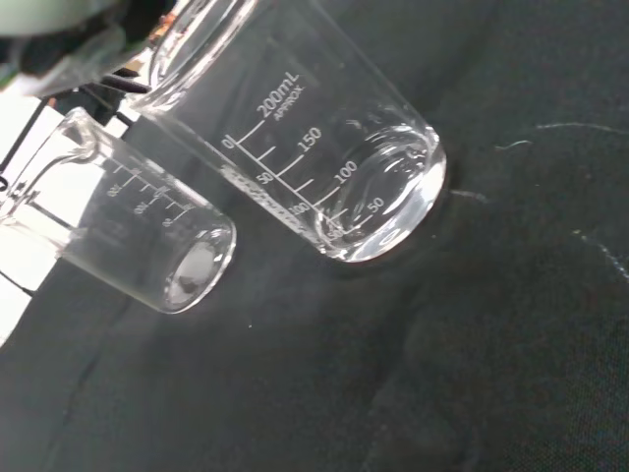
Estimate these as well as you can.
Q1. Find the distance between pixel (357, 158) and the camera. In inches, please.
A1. About 7.8 in from the camera.

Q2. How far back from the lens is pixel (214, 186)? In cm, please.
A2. The camera is 38.0 cm from pixel (214, 186).

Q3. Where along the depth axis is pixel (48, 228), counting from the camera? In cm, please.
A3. Its depth is about 27.1 cm.

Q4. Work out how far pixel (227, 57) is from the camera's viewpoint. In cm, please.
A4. I'd estimate 16.8 cm.

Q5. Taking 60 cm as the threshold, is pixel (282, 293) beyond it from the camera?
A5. No.

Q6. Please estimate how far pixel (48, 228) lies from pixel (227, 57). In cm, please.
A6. They're about 14.7 cm apart.

